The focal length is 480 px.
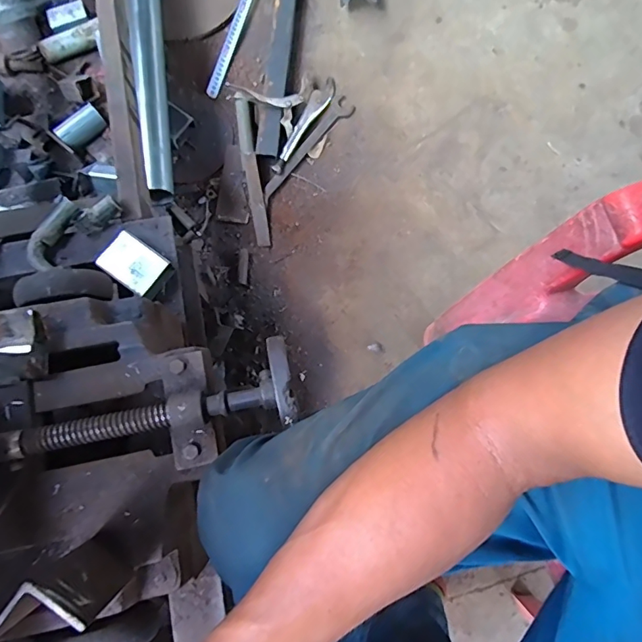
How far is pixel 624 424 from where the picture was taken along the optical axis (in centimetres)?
20.5

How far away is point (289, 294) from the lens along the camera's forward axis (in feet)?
2.829

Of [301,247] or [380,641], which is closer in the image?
[380,641]

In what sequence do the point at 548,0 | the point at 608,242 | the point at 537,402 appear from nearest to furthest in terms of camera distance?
1. the point at 537,402
2. the point at 608,242
3. the point at 548,0

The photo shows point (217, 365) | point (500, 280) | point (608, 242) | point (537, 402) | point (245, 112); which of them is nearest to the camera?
point (537, 402)

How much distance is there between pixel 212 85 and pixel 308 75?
19.0cm

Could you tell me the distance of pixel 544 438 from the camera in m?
0.245

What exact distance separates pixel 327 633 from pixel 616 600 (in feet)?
0.762

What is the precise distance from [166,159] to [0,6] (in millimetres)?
504

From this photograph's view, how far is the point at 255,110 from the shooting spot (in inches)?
35.78

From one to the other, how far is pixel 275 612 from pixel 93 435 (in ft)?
0.782

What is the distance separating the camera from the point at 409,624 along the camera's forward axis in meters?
0.625

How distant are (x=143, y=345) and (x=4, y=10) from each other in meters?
0.909

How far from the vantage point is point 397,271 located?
87.4 cm

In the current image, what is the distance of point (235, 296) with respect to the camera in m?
0.853

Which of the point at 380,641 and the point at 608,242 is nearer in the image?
the point at 608,242

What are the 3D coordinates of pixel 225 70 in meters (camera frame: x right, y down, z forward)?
(-0.190, -0.497, 0.954)

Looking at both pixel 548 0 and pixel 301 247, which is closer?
pixel 301 247

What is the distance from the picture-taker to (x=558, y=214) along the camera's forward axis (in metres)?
0.892

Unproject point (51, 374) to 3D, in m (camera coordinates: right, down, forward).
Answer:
(-0.252, 0.050, 0.449)

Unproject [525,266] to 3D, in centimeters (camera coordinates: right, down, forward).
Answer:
(22.6, -6.0, 52.9)

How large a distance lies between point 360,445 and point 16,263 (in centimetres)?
57.4

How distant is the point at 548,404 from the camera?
0.238 metres
